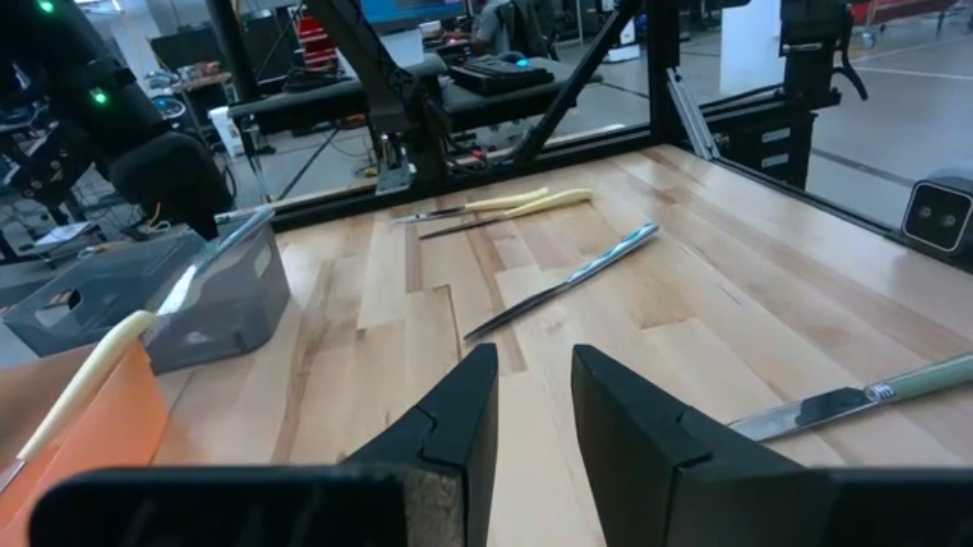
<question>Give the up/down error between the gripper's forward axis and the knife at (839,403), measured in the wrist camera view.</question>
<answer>100 mm down</answer>
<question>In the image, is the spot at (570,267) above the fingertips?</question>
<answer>yes</answer>
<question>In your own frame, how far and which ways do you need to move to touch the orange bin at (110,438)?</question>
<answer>239 mm left, 134 mm down, 145 mm forward</answer>
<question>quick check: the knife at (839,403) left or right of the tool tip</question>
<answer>right</answer>
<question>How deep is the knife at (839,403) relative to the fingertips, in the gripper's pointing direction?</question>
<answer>about 131 mm</answer>
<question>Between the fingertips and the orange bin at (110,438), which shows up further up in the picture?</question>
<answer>the fingertips</answer>
